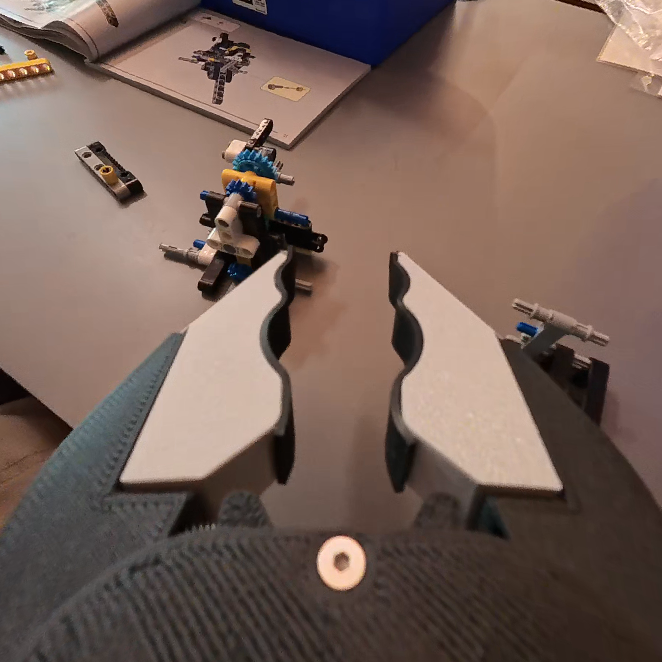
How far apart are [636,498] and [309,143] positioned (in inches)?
10.61

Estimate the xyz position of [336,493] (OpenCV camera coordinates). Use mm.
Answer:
(3, 64, 169)

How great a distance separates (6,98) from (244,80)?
0.575ft

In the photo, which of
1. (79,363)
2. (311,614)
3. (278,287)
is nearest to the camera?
(311,614)

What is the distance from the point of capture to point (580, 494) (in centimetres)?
6.3

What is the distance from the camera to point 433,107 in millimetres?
293

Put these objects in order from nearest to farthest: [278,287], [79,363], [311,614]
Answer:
[311,614], [278,287], [79,363]

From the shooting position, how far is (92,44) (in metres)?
0.29

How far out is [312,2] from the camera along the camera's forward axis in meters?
0.30

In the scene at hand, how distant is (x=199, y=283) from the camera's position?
205mm

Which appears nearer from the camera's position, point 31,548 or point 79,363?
point 31,548

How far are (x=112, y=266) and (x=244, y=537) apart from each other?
20.5 centimetres

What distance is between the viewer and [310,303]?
21.0cm

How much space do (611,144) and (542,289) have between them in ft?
0.53

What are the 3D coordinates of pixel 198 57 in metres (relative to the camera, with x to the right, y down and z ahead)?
(-0.110, -0.231, 0.312)

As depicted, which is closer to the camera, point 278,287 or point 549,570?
point 549,570

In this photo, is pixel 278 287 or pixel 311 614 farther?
pixel 278 287

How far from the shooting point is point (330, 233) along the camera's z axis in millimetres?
232

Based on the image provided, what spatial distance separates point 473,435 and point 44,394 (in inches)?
7.51

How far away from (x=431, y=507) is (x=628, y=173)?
0.31 m

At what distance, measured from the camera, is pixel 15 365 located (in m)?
0.19

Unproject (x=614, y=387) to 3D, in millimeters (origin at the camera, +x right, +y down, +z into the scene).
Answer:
(137, 26, 190)

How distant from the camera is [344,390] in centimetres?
18.9
